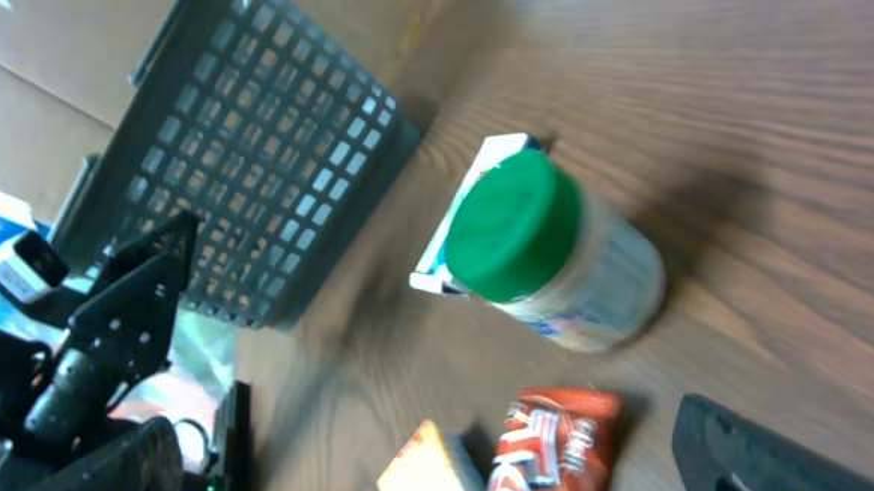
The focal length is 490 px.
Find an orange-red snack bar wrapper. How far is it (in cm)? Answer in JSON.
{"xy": [555, 449], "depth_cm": 20.7}
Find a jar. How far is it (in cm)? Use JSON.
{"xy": [548, 255], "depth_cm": 18.8}
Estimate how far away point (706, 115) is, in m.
0.251
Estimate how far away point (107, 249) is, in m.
0.518
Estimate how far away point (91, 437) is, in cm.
40.3
